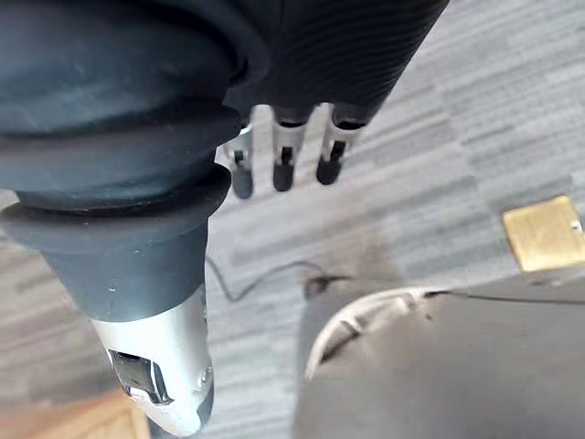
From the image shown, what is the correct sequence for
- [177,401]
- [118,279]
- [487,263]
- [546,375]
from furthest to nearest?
[487,263] → [546,375] → [177,401] → [118,279]

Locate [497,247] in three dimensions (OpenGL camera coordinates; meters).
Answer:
(0.403, -0.031, -0.521)

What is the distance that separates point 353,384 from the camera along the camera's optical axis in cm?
15.0

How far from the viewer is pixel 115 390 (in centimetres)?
66.4

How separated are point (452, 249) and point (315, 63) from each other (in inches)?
22.68

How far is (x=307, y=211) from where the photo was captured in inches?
23.78

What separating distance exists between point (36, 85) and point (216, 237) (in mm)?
633

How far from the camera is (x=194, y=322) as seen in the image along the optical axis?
8.3 cm

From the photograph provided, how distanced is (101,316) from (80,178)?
0.043 m

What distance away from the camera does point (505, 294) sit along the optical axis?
176 millimetres

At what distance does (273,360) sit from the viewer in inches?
22.76

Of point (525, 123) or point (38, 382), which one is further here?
point (38, 382)

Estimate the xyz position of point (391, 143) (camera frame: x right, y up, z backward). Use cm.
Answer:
(22.7, 18.6, -58.6)

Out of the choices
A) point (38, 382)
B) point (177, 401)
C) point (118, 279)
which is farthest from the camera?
point (38, 382)

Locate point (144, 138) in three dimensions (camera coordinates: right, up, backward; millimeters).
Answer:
(-21, 14, -41)

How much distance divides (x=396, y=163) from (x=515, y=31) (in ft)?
1.180

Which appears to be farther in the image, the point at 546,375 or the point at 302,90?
the point at 546,375

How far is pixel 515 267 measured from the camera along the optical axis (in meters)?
0.510

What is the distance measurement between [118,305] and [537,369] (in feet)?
0.541

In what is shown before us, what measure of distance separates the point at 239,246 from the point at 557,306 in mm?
545

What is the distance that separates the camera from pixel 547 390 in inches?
4.32

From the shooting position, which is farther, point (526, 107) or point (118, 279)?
point (526, 107)

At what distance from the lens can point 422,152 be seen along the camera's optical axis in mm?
569
